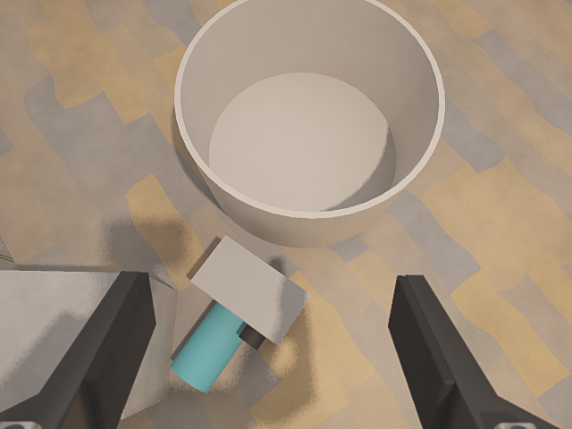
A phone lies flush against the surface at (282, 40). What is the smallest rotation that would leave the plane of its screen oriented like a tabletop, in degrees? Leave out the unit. 88
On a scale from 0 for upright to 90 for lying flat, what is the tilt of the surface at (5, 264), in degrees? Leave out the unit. 0
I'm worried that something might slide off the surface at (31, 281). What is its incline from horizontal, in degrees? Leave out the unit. 0
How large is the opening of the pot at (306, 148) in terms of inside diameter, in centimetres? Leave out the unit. 15.8
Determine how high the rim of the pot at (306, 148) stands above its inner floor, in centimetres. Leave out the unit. 8.5
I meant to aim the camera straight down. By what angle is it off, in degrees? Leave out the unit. 18
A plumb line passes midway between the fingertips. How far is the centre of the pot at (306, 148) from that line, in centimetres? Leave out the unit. 13.8
